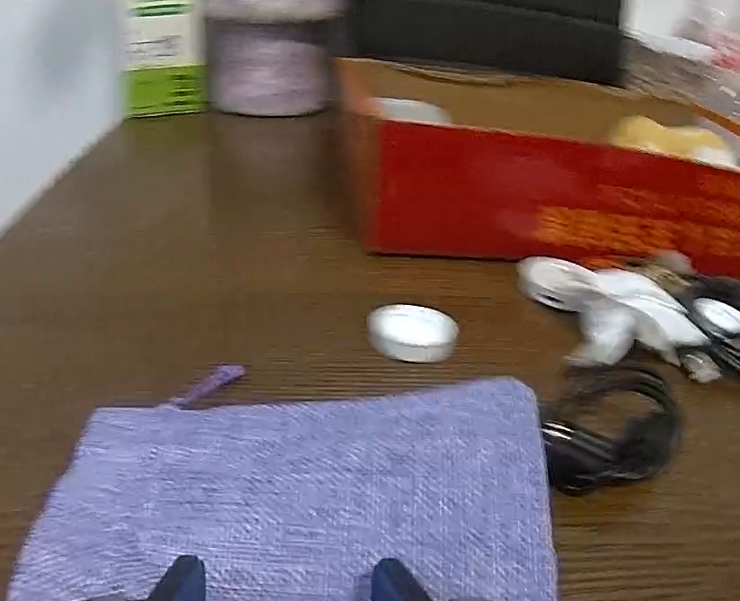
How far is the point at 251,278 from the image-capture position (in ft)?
1.04

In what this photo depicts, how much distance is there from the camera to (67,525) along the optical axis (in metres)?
0.17

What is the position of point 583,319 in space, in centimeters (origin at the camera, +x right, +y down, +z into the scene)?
(10.0, 0.7, 30.3)

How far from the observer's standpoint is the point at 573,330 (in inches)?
11.61

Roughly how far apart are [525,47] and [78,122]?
496 millimetres

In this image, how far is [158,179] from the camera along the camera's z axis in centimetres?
44.7

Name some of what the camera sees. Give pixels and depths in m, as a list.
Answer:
- flat purple cloth pouch [296,500]: 0.181 m

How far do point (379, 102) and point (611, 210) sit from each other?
8.43 inches

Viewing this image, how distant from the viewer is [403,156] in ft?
1.04

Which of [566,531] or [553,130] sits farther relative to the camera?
[553,130]

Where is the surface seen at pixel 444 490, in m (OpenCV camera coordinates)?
(0.022, 0.053, 0.184)

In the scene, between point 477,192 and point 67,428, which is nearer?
point 67,428

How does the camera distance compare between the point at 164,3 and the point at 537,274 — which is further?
the point at 164,3

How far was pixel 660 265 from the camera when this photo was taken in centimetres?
34.7

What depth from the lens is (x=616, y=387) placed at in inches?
9.45

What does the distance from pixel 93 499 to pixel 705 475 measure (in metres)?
0.21

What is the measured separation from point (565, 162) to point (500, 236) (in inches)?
2.03

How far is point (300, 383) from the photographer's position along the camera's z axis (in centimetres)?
24.5
